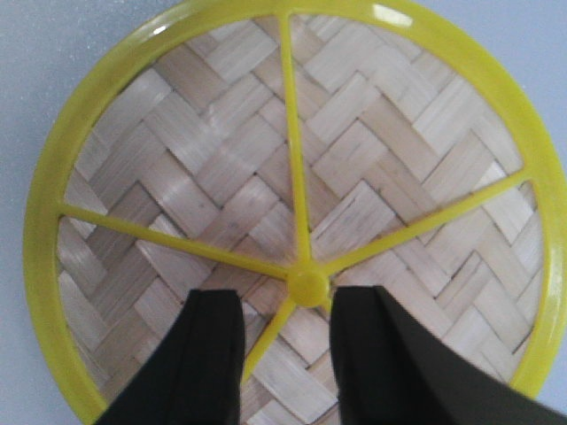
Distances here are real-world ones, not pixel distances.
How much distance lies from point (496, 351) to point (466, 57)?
4.51 inches

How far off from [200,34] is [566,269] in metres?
0.170

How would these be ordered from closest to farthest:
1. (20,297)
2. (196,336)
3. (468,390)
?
(468,390), (196,336), (20,297)

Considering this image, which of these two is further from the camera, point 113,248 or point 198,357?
point 113,248

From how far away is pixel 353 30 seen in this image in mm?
166

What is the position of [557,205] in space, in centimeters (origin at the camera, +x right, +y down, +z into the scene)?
(11.0, 0.1, 17.4)

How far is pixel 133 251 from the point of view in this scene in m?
0.161

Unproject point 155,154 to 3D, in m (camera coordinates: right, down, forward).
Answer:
(-0.046, -0.018, 0.161)

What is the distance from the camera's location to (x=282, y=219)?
154mm

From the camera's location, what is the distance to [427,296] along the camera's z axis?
0.528 feet

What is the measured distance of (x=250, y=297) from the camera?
0.508ft

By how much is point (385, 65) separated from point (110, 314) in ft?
0.460

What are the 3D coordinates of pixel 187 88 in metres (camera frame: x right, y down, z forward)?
(-0.035, -0.042, 0.162)

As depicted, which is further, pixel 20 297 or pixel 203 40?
pixel 20 297

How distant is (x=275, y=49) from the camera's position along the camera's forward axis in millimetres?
163

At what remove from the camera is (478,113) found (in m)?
0.168

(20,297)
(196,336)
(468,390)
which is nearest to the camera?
(468,390)

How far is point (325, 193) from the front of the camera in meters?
0.155

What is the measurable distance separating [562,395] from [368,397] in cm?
17.5

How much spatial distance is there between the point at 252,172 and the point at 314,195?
24 mm

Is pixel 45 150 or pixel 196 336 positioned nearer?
pixel 196 336

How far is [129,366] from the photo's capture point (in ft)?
0.551

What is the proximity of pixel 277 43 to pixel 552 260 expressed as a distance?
0.449 ft
